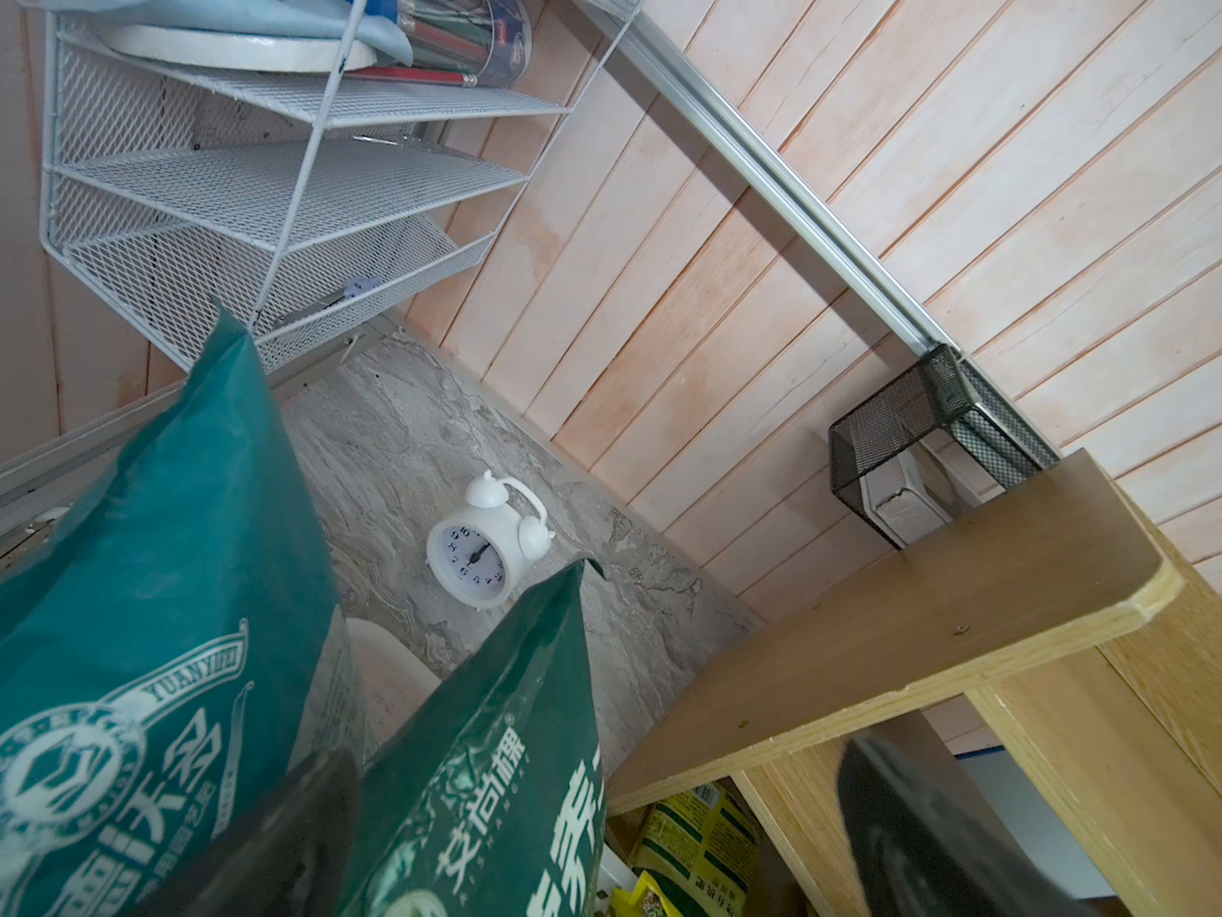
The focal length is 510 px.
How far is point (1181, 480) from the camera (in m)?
0.525
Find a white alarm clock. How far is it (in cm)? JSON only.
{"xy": [486, 542], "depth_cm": 43.4}
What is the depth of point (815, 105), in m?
0.451
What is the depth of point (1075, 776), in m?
0.230
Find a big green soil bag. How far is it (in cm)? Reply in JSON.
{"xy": [120, 695], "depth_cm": 10.0}
